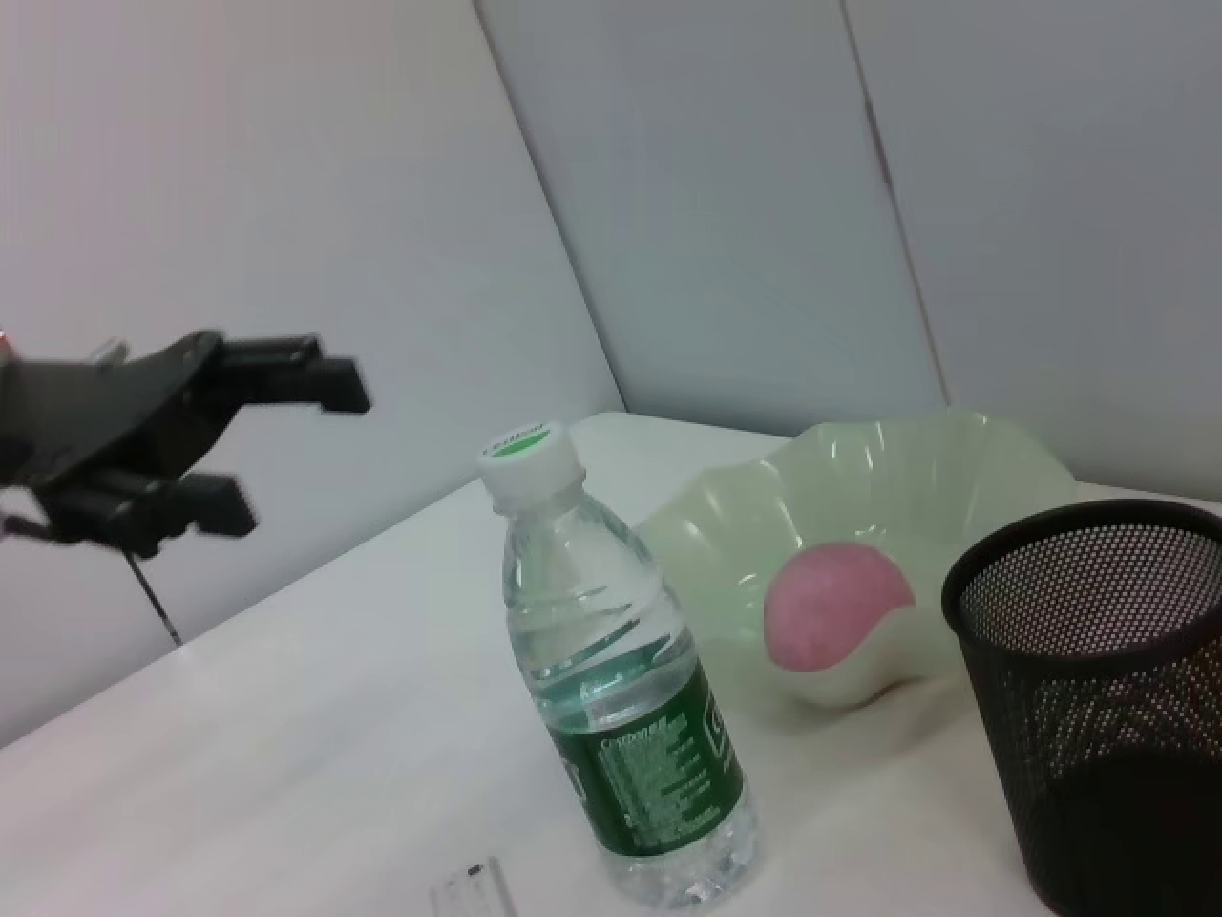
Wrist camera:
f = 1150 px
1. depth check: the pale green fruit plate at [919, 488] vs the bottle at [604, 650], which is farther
the pale green fruit plate
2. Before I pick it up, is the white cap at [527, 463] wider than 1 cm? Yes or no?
yes
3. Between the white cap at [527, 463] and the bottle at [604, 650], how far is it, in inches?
2.7 in
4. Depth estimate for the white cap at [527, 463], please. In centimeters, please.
36.1 cm
